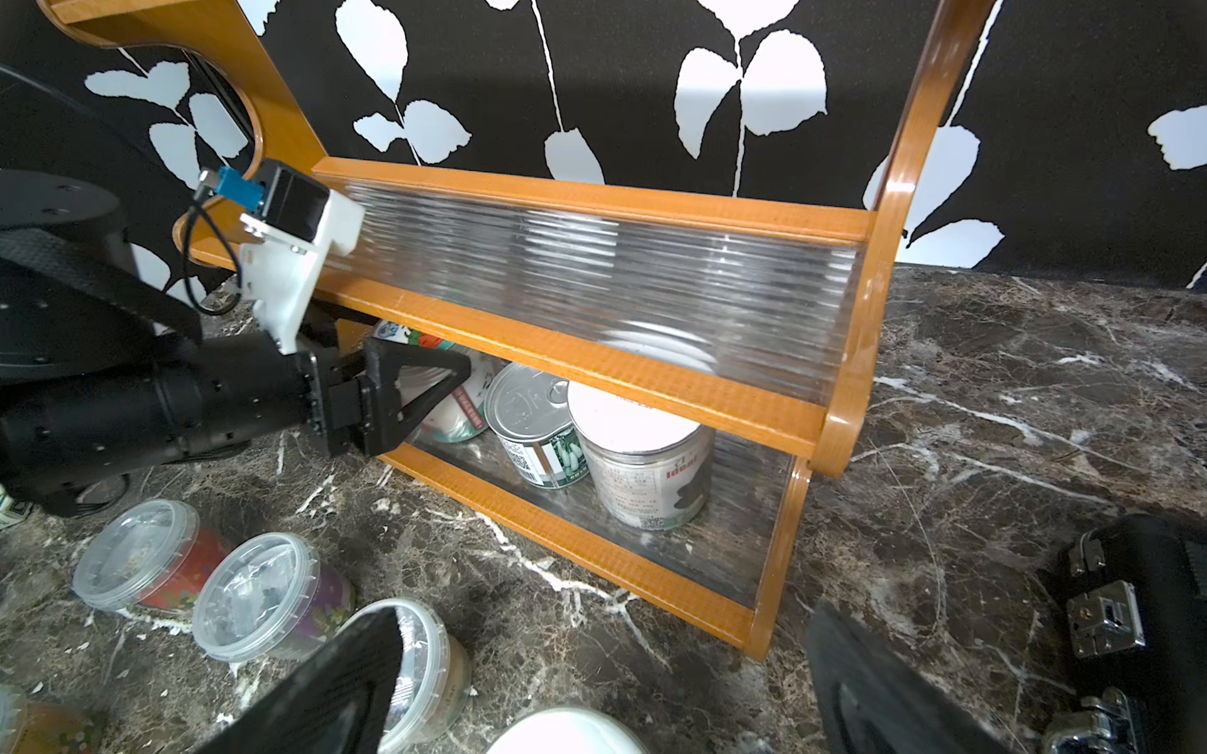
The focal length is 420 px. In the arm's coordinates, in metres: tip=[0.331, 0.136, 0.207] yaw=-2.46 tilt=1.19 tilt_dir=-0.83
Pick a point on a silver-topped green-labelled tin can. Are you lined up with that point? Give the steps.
Silver-topped green-labelled tin can: at (535, 417)
Where the gripper would land if lowered vertically: (657, 725)
Error right in the picture ≈ -0.063 m
Error up in the picture ≈ 0.150 m
Picture right, in the arm's axes = (cos(yaw), sin(yaw)) = (cos(-2.46), sin(-2.46)) = (-0.777, -0.630)
Picture up, in the arm's axes = (-sin(yaw), cos(yaw)) = (0.630, -0.777)
Move = error right * picture right + error up * picture up = -0.063 * (-0.777, -0.630) + 0.150 * (0.630, -0.777) = (0.143, -0.077) m
Goal = tip + move = (0.331, 0.136) + (0.143, -0.077) = (0.474, 0.059) m
Length of the move = sqrt(0.143^2 + (-0.077)^2) = 0.162 m
Lined up (within 0.02 m)? 0.162 >= 0.02, so no
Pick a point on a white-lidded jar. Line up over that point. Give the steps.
White-lidded jar: at (638, 450)
Where the gripper would land if lowered vertically: (657, 725)
Error right in the picture ≈ 0.007 m, ignoring height (the point only appears left of the landing spot because of the viewpoint)
Error up in the picture ≈ 0.092 m
Picture right, in the arm's axes = (cos(yaw), sin(yaw)) = (cos(-2.46), sin(-2.46)) = (-0.777, -0.630)
Picture up, in the arm's axes = (-sin(yaw), cos(yaw)) = (0.630, -0.777)
Move = error right * picture right + error up * picture up = 0.007 * (-0.777, -0.630) + 0.092 * (0.630, -0.777) = (0.053, -0.076) m
Goal = tip + move = (0.331, 0.136) + (0.053, -0.076) = (0.384, 0.060) m
Length of the move = sqrt(0.053^2 + (-0.076)^2) = 0.093 m
Lined up before moving (within 0.02 m)? 0.093 >= 0.02, so no
